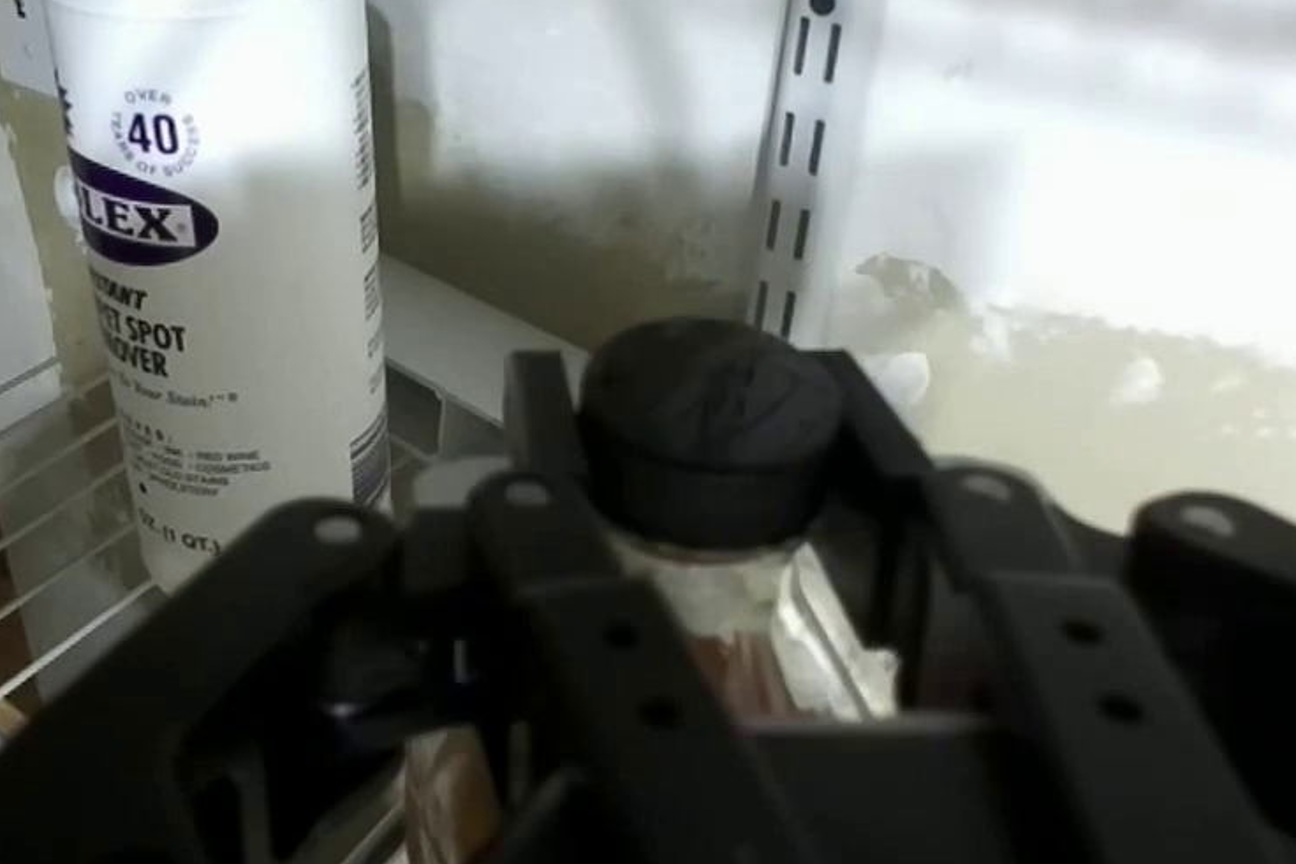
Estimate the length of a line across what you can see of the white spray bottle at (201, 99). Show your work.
Real span ≈ 7.5 cm
Endpoints: (61, 112), (370, 85)
Span in the image = √((370 - 61)² + (112 - 85)²) = 310 px
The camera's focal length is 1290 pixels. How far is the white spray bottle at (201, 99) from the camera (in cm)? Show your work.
Distance = focal length · real span / span in the image = 1290 · 7.5 / 310 = 31.2 cm
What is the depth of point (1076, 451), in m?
0.413
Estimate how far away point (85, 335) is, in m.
0.772
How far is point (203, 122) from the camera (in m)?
0.300
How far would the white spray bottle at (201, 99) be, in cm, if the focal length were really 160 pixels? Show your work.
Distance = focal length · real span / span in the image = 160 · 7.5 / 310 = 3.9 cm
